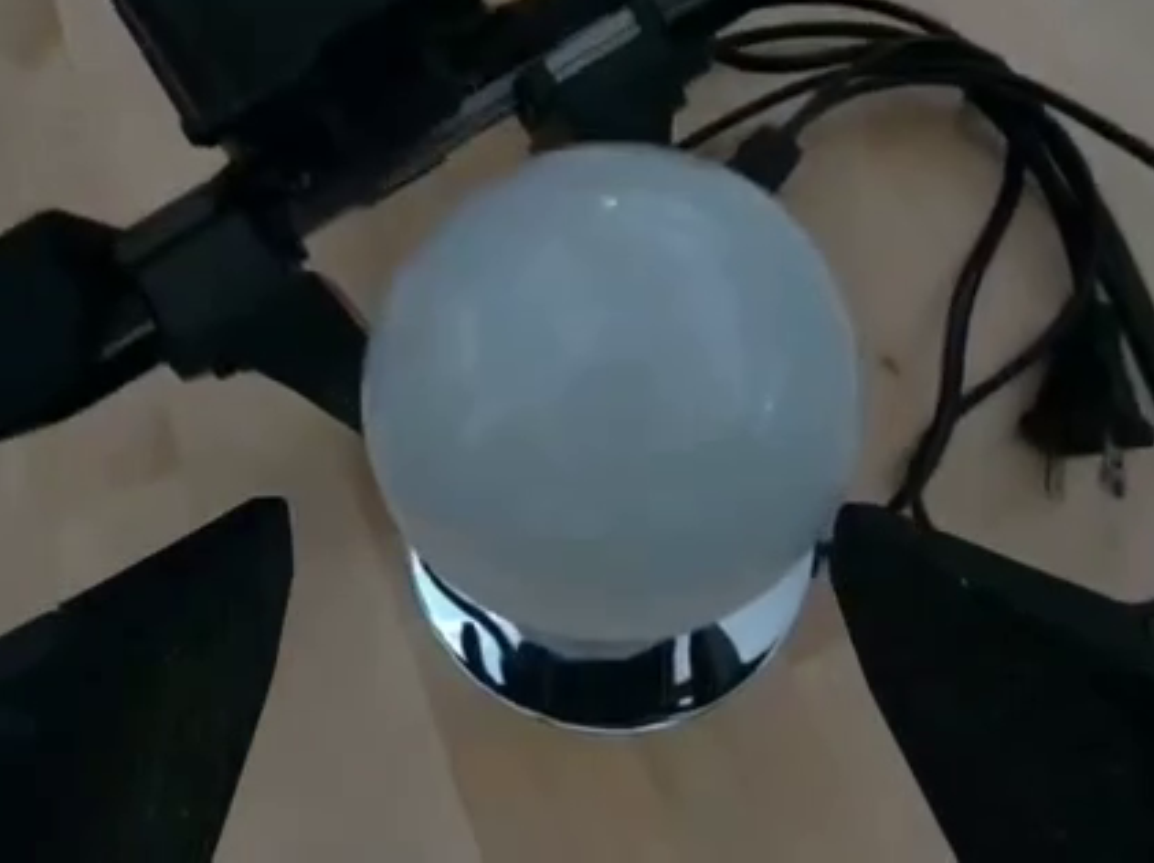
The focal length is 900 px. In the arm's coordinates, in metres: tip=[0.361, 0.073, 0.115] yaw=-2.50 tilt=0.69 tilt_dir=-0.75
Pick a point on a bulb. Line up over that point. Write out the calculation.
Bulb: pixel (612, 365)
Where the gripper would land: (565, 525)
Gap right in the image ~ 0.007 m
Gap up in the image ~ 0.015 m
Image right, in the arm's axes = (cos(yaw), sin(yaw)) = (cos(-2.50), sin(-2.50)) = (-0.801, -0.598)
Image up, in the arm's axes = (-sin(yaw), cos(yaw)) = (0.598, -0.801)
Move = gap right * image right + gap up * image up = 0.007 * (-0.801, -0.598) + 0.015 * (0.598, -0.801) = (0.003, -0.016) m
Goal = tip + move = (0.361, 0.073) + (0.003, -0.016) = (0.364, 0.057) m
Length of the move = sqrt(0.003**2 + (-0.016)**2) = 0.016 m
Lined up before moving (within 0.02 m)? 0.016 < 0.02, so yes
